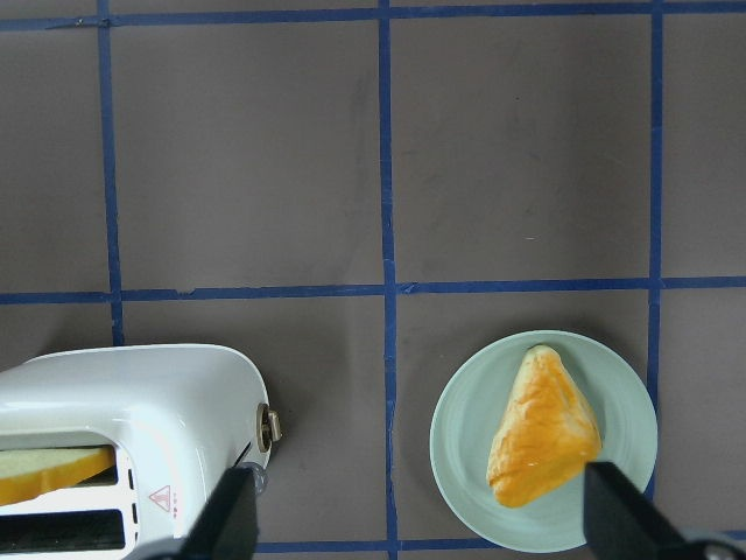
The sideways correction needed to align the end effector with the small knob seen at (268,427) is 4 inches left.
The distance from the fingertips to the toaster seen at (128,408) is 9 inches.
The approach depth from the fingertips to the small knob seen at (268,427) is about 11 inches.
